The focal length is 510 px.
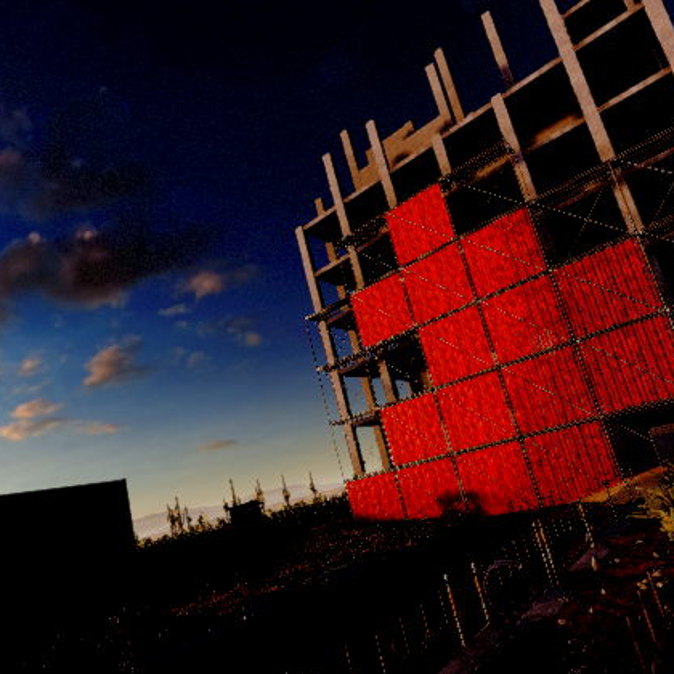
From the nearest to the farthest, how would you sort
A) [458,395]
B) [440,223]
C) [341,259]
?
[458,395], [440,223], [341,259]

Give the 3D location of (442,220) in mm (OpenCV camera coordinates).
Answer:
(6218, -6798, 32435)

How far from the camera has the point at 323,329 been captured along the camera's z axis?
128ft

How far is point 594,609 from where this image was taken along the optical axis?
348 inches

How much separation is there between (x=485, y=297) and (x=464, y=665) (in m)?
25.7

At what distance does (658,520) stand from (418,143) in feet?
106

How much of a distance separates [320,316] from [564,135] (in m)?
18.3

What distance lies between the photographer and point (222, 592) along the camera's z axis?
19659 millimetres

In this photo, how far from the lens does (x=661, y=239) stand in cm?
2784

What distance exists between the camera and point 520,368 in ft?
94.0

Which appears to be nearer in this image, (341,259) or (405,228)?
(405,228)

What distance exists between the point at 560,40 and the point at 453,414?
71.0ft

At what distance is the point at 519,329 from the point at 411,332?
22.6 feet

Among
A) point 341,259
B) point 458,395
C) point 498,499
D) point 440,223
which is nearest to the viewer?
point 498,499

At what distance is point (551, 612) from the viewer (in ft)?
30.6

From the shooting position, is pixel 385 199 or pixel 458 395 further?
pixel 385 199

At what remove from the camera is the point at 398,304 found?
110ft

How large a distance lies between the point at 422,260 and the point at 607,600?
83.1 feet

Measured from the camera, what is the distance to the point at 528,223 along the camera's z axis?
104ft

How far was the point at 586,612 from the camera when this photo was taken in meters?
8.94

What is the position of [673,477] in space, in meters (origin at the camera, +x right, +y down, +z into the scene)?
(10.75, 4.57, 16.90)

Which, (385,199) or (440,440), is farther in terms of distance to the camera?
(385,199)

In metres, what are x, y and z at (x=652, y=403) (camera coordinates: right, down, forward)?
(14.71, 3.24, 25.02)
